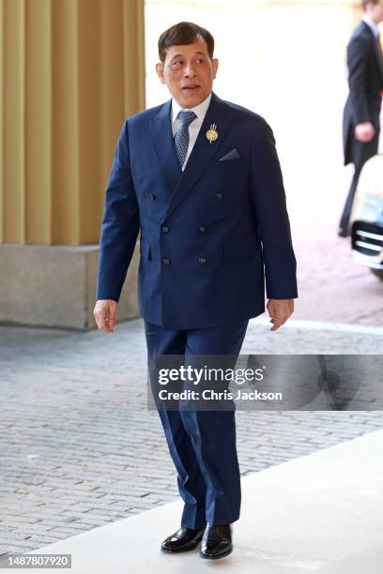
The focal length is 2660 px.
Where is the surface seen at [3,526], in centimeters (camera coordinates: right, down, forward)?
(-71, 91, 1007)

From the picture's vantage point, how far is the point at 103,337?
18.7m

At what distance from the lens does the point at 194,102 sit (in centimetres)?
887

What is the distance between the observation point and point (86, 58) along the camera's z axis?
19.3 metres

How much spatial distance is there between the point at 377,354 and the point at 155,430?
4031 millimetres

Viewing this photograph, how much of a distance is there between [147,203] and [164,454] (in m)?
3.51

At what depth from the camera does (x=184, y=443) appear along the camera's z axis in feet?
30.2

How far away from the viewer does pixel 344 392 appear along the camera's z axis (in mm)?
14832

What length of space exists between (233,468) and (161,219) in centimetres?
87

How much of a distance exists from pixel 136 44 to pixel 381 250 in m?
2.62

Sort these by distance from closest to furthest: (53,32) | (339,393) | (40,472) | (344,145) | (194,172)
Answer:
(194,172)
(40,472)
(339,393)
(53,32)
(344,145)

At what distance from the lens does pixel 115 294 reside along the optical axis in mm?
9296

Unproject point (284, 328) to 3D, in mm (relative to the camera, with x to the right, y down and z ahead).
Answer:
(668, 299, 18997)

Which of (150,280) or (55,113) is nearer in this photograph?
(150,280)

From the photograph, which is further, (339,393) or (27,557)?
(339,393)

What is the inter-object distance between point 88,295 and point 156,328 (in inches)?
390

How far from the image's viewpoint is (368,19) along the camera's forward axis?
2750 centimetres

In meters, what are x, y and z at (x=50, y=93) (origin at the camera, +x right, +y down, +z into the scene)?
(-1.02, -1.40, 19.22)

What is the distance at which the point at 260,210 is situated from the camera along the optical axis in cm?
891

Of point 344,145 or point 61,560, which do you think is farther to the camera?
point 344,145

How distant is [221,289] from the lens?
29.2ft

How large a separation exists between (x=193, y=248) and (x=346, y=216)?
753 inches

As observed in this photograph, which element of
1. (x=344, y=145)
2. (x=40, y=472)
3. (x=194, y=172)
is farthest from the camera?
(x=344, y=145)
